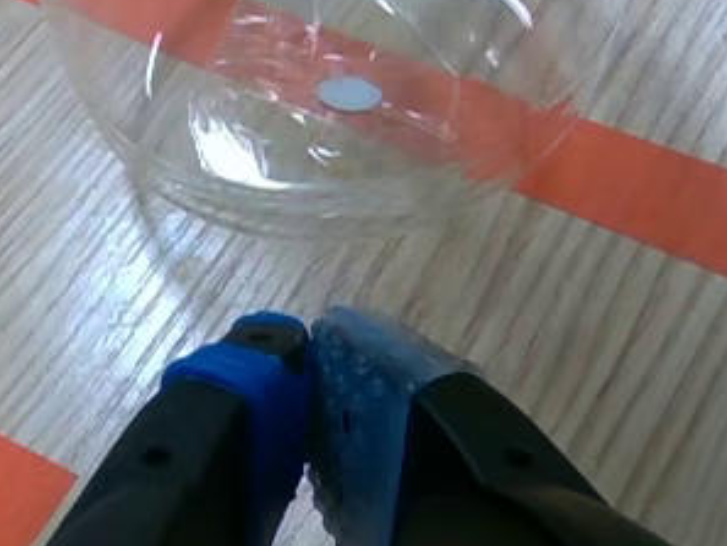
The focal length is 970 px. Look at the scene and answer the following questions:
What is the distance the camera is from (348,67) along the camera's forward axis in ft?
0.622

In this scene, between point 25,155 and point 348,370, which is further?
point 25,155

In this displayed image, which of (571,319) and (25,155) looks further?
(25,155)

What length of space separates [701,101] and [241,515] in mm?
119

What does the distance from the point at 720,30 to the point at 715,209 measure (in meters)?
0.040

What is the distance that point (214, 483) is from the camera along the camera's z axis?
0.089 meters

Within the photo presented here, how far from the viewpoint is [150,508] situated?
0.260 feet

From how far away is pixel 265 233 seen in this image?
0.170 metres

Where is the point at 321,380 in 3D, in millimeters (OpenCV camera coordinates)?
(-5, 13, 118)

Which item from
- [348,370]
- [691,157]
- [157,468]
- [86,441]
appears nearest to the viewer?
[157,468]

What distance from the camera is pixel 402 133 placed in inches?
7.07

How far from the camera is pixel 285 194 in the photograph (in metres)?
0.175

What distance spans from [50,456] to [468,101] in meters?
0.098

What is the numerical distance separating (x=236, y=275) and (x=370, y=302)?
0.079ft

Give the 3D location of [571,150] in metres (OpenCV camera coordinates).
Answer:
(0.036, -0.021, 0.175)

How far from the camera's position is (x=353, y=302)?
6.35 inches

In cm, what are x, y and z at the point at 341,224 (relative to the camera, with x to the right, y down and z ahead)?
(-0.4, -0.8, 17.0)

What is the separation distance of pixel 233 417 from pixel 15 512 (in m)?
0.068

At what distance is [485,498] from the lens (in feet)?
0.284

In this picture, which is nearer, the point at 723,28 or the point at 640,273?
the point at 640,273

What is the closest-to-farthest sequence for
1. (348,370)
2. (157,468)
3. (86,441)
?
(157,468)
(348,370)
(86,441)

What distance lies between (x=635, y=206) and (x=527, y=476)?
3.49 inches

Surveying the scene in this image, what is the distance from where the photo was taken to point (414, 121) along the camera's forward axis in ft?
0.594
